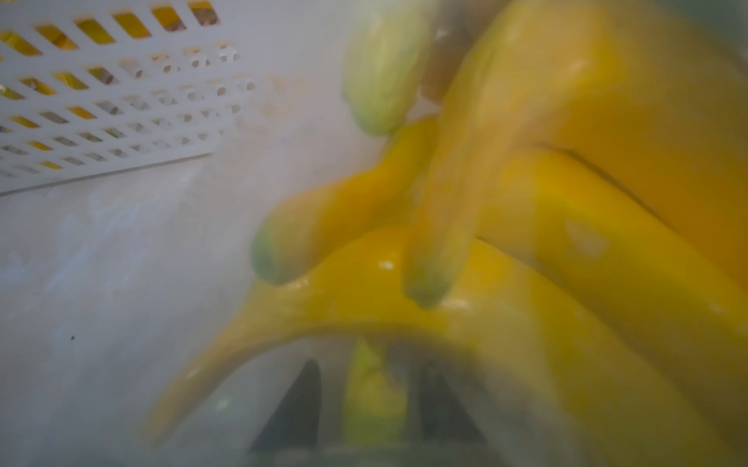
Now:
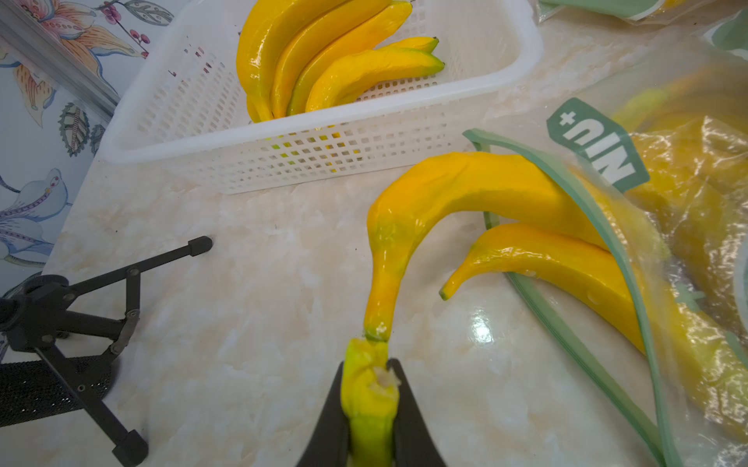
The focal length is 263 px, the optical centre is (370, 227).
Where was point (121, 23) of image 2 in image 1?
out of view
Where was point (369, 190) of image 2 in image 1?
[133, 204]
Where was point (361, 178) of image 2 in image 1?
[124, 181]
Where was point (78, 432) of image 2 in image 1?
out of view
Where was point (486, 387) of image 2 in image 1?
out of view
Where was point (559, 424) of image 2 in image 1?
out of view
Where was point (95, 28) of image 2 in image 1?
out of view
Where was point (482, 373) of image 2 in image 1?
out of view
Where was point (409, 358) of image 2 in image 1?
out of view
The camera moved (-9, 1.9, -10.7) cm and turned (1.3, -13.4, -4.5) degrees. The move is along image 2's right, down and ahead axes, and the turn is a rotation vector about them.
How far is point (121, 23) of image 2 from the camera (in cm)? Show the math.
In image 1: out of view, so can't triangulate
Depth by eye ~ 40.8 cm
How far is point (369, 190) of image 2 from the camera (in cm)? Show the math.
In image 1: (133, 204)
Lens distortion: small
With the camera's turn undone = (133, 204) rotated by (-1.3, 13.4, 4.5) degrees = (229, 200)
Shift in x = 229 - 369 = -140 px
Pixels from centre = 229 - 370 = -141 px
Depth = (focal length * move right - pixels from centre * move ahead) / shift = (263 * (-9) - (-141) * (-10.7)) / (-140) = (-2367 - 1508.7) / (-140) = -3875.7 / (-140) = 27.7 cm
